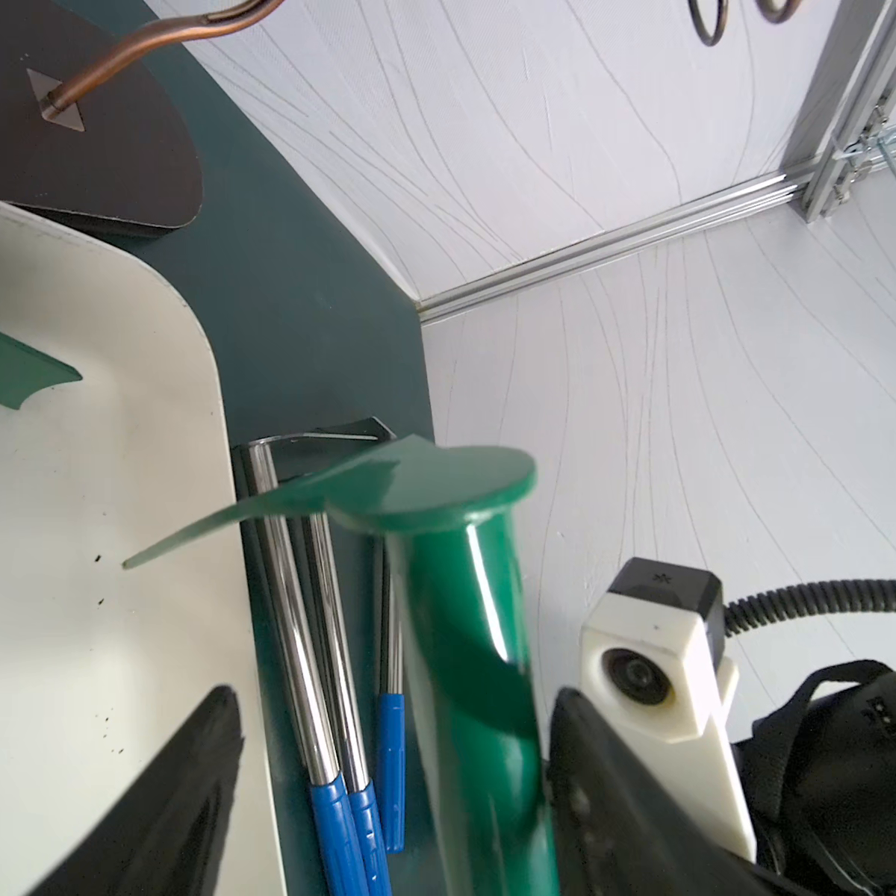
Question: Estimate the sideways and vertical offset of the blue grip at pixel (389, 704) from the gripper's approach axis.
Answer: Shift 4 millimeters to the left and 330 millimeters down.

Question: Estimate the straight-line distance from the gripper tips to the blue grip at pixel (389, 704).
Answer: It's 410 millimeters.

